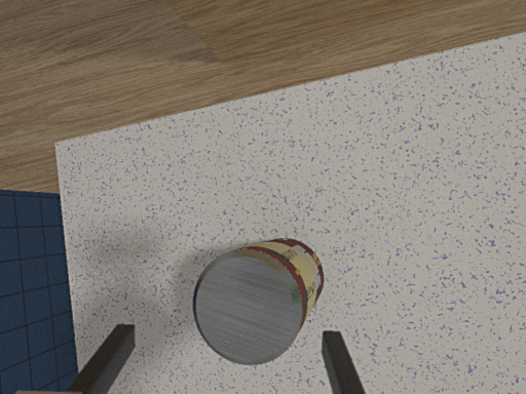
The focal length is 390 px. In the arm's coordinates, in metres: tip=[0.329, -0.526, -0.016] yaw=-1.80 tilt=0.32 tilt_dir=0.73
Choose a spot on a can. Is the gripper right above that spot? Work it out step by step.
Can: at (257, 300)
Going straight down, the gripper lands at: (269, 301)
Gap right in the picture ≈ -0.007 m
Gap up in the picture ≈ 0.000 m
Picture right, in the arm's axes = (cos(yaw), sin(yaw)) = (cos(-1.80), sin(-1.80)) = (-0.227, -0.974)
Picture up, in the arm's axes = (-sin(yaw), cos(yaw)) = (0.974, -0.227)
Move = gap right * picture right + gap up * picture up = -0.007 * (-0.227, -0.974) + 0.000 * (0.974, -0.227) = (0.002, 0.007) m
Goal = tip + move = (0.329, -0.526) + (0.002, 0.007) = (0.331, -0.519) m
Length of the move = sqrt(0.002^2 + 0.007^2) = 0.007 m
Lined up (within 0.02 m)? 0.007 < 0.02, so yes
